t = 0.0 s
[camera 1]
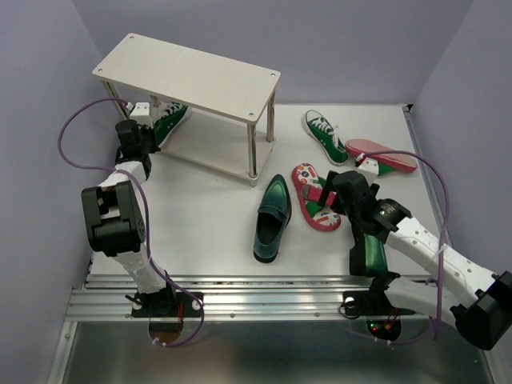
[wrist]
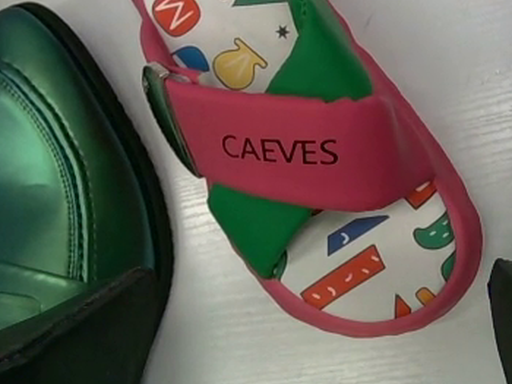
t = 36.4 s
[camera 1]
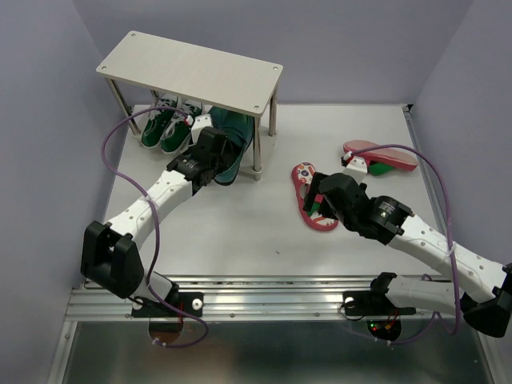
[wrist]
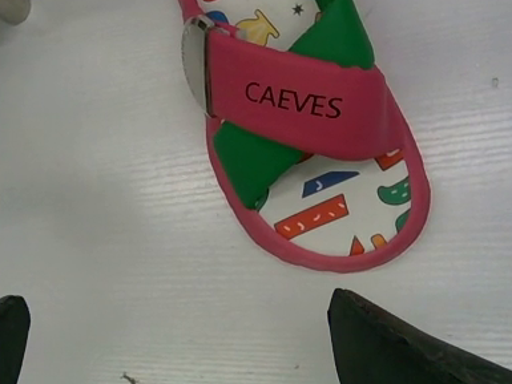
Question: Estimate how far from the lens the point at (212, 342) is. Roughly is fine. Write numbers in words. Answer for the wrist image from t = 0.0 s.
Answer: Thirty-two centimetres

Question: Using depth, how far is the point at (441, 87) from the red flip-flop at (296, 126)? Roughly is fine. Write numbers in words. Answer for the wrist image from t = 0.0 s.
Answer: Eleven centimetres

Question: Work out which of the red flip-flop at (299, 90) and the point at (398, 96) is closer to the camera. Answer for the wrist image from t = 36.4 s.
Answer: The red flip-flop at (299, 90)

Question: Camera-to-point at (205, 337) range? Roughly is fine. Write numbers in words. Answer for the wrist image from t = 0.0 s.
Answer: Thirty-two centimetres

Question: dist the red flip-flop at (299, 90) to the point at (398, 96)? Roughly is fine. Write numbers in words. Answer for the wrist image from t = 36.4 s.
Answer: Ten centimetres

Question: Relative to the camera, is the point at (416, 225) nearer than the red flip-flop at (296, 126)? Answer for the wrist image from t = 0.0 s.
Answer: No

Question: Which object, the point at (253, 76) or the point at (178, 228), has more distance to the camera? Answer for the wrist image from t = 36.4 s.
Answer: The point at (178, 228)

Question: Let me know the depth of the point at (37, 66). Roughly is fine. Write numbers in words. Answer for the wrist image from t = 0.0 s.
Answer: Thirty centimetres

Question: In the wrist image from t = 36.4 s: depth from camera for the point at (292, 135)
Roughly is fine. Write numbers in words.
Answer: Twenty-five centimetres

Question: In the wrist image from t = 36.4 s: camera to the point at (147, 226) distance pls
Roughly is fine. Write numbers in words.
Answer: Thirty-five centimetres

